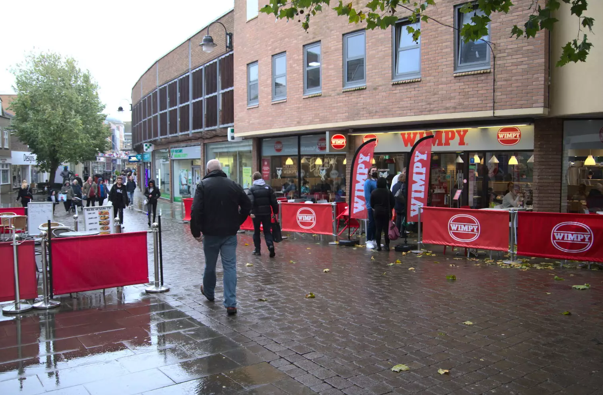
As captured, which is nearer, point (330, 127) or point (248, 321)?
point (248, 321)

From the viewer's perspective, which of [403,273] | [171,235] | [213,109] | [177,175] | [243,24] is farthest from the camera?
[177,175]

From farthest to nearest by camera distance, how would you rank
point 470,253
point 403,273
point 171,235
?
point 171,235
point 470,253
point 403,273

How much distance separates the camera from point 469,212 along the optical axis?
407 inches

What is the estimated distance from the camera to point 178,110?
27.9 m

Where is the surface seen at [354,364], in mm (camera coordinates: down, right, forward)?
(1625, 515, 4773)

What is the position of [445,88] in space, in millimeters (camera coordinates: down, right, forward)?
(-2830, 3754, 12770)

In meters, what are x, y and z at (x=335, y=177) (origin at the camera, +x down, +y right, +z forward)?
(-0.72, 1.19, 17.22)

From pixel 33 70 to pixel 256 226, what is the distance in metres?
36.5

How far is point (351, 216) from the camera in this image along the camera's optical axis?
12.7 meters

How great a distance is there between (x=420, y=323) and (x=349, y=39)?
1120cm

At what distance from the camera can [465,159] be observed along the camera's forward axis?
13.4 meters

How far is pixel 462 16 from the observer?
12.7 m

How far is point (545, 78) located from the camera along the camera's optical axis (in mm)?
11268

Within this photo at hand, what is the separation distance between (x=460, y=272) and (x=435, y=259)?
1378 millimetres

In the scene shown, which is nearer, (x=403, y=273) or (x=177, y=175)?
(x=403, y=273)

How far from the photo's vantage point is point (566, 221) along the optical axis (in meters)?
9.20

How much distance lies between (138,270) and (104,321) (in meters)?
1.28

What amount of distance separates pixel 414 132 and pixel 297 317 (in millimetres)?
9317

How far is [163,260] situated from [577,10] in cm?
863

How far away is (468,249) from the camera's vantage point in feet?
35.5

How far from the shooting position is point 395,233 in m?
11.8

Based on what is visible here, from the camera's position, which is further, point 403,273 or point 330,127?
point 330,127
